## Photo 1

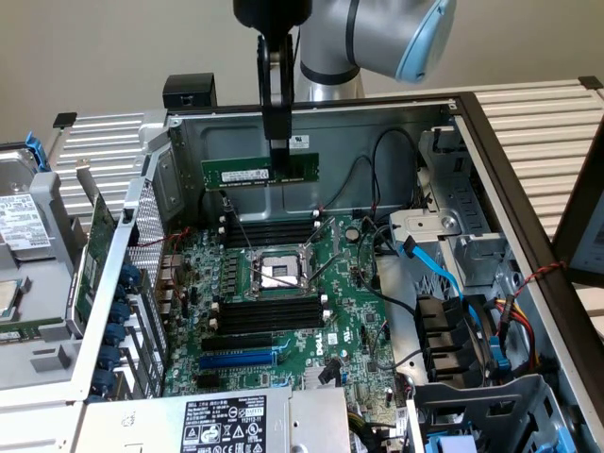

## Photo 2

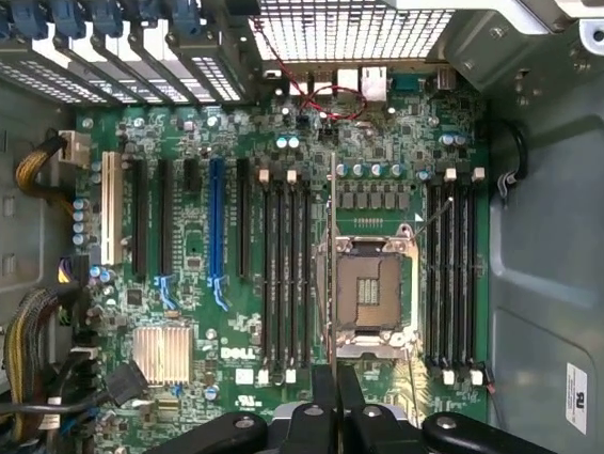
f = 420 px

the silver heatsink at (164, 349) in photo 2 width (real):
0.05 m
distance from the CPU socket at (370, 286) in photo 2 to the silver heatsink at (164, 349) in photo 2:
0.17 m
